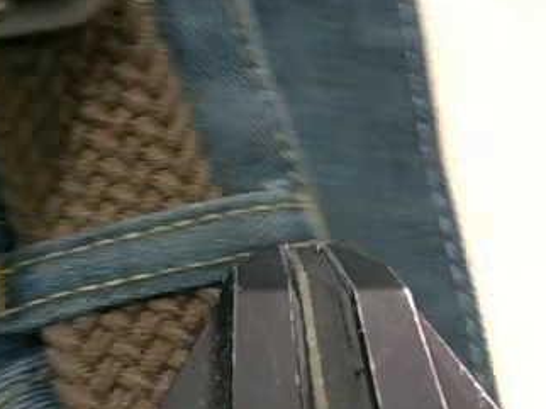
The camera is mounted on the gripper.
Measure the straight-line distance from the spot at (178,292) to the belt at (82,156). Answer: About 2.5 cm.
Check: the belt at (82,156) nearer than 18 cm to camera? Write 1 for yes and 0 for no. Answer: 1
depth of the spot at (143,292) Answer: Close to 9.4 cm.
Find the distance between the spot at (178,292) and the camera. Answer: Looks like 9.5 cm.
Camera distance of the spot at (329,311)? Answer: The depth is 7.1 cm.
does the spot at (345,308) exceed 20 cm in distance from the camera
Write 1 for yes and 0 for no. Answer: 0
